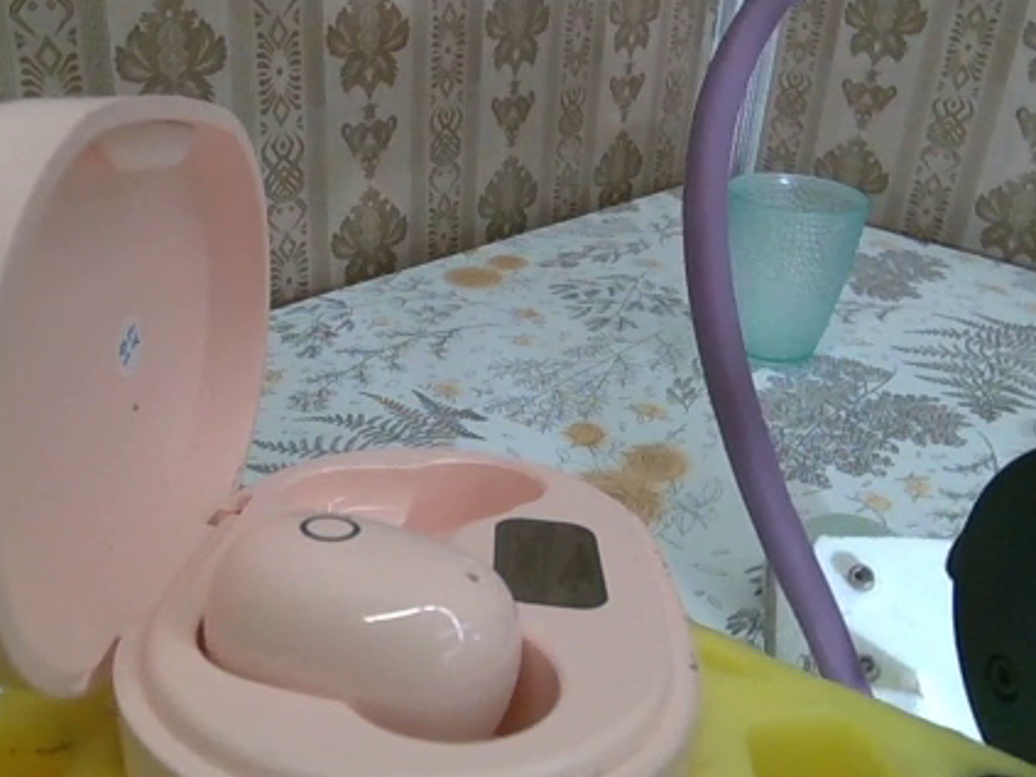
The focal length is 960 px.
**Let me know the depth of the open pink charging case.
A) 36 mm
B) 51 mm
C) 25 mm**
B)

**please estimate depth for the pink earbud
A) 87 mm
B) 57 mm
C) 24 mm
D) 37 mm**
B)

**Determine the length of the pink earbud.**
20 mm

